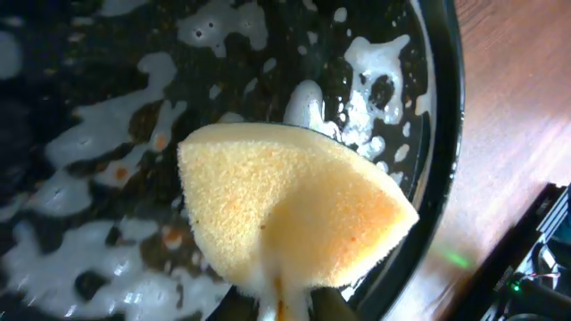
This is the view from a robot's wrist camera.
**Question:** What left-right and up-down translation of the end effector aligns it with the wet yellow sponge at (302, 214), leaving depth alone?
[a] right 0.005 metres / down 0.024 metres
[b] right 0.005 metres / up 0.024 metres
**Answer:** b

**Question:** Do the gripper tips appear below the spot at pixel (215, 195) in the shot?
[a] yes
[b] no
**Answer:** a

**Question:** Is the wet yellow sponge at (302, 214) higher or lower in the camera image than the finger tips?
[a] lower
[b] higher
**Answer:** b

